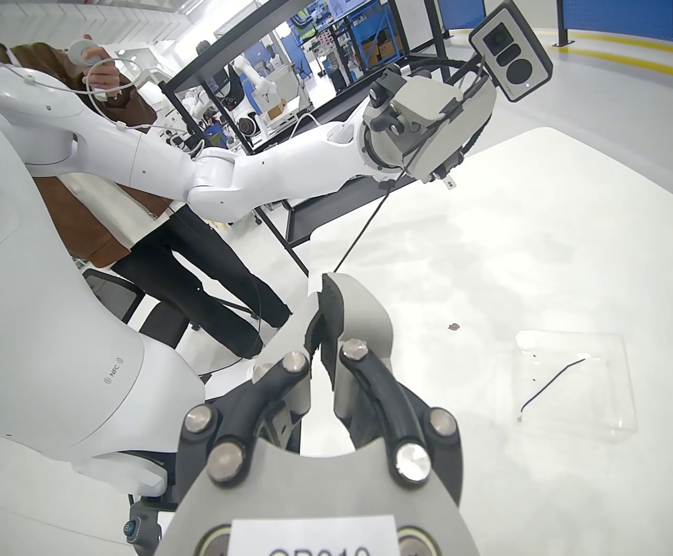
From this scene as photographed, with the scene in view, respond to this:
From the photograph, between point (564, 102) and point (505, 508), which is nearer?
point (505, 508)

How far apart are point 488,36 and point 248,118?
2.252 meters

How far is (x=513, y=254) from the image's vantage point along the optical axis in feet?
1.195

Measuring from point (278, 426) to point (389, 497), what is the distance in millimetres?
36

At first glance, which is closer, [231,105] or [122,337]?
[122,337]

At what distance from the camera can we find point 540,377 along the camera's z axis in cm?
25.9

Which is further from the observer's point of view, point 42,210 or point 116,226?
point 116,226

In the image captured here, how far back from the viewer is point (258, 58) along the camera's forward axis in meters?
3.063

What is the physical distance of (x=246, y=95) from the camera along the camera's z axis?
2.418 m

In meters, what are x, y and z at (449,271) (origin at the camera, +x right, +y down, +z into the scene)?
(0.199, -0.004, 0.400)

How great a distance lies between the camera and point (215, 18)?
12.105 ft

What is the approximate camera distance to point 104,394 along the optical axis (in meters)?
0.342

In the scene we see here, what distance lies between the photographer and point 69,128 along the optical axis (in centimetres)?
34.5

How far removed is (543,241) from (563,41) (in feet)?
9.104

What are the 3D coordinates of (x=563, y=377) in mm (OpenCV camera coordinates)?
(250, 107, 248)

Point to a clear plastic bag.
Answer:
(574, 385)

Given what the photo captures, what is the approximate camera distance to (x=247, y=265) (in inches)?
75.61

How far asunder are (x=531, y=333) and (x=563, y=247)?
14.2 cm

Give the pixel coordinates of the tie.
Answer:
(368,220)
